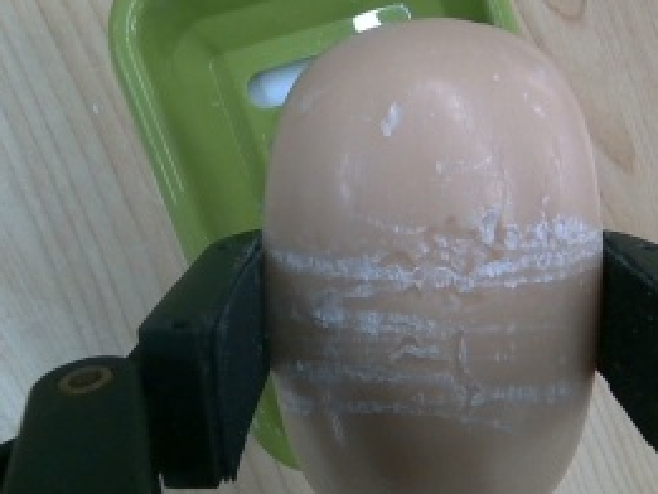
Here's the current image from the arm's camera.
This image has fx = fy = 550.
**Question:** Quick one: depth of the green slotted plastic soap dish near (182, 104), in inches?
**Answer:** 5.7 in, roughly.

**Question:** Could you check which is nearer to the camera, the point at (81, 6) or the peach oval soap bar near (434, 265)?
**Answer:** The closer one is the peach oval soap bar near (434, 265).

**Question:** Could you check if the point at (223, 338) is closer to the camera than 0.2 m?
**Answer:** Yes

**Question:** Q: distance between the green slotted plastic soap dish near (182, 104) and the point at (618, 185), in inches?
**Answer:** Best guess: 5.2 in.

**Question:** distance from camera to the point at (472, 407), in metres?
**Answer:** I'd say 0.073 m.

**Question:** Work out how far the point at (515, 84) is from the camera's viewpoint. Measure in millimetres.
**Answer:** Estimated at 72 mm.

